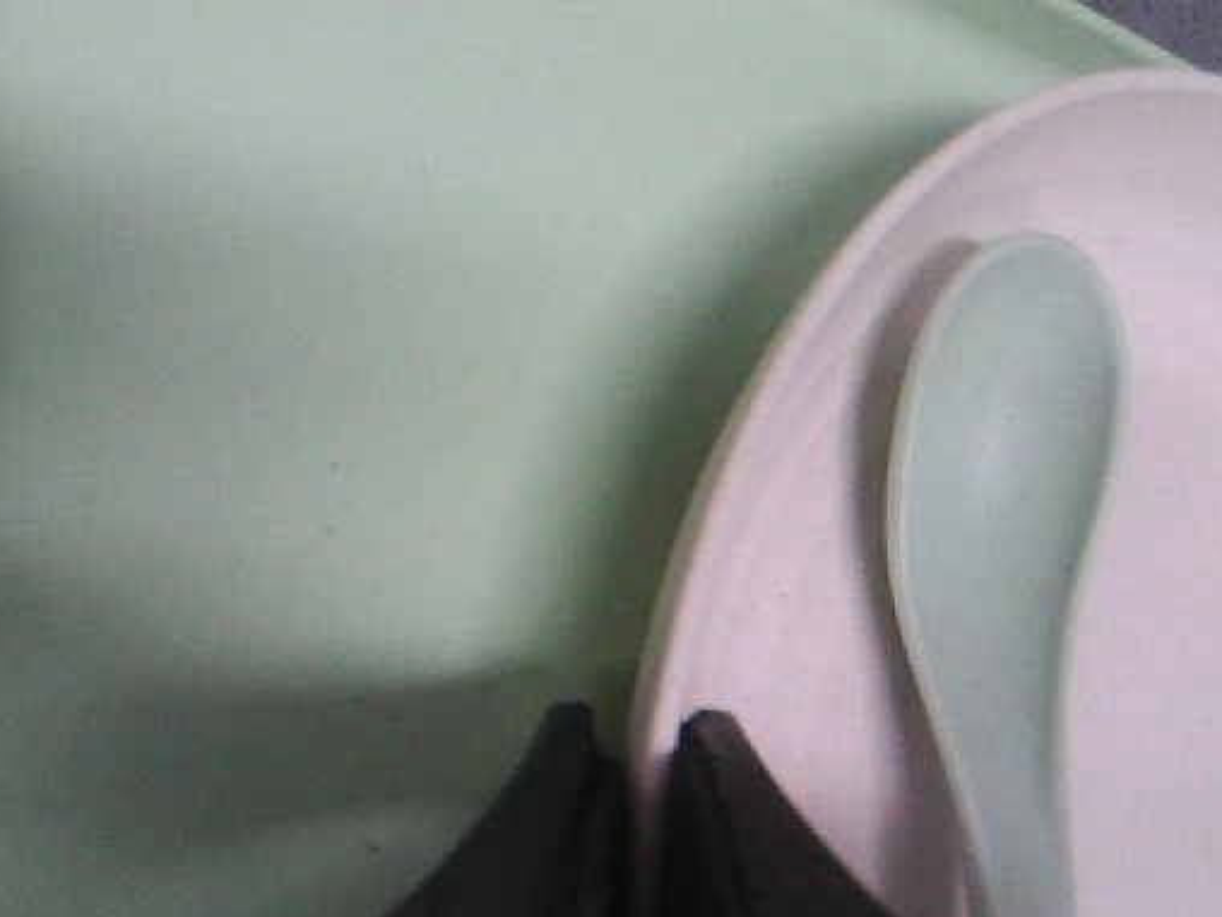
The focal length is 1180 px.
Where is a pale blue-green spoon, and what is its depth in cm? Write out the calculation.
Location: (1006, 602)
Edges: (972, 883), (1020, 235)
Span in the image = √((1020 − 972)² + (883 − 235)²) = 650 px
Physical span ≈ 8.9 cm
Depth = focal length × physical span ÷ span in the image = 1180 × 8.9 ÷ 650 = 16.2 cm
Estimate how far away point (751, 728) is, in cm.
14.5
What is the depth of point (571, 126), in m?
0.15
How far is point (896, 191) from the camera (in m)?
0.15
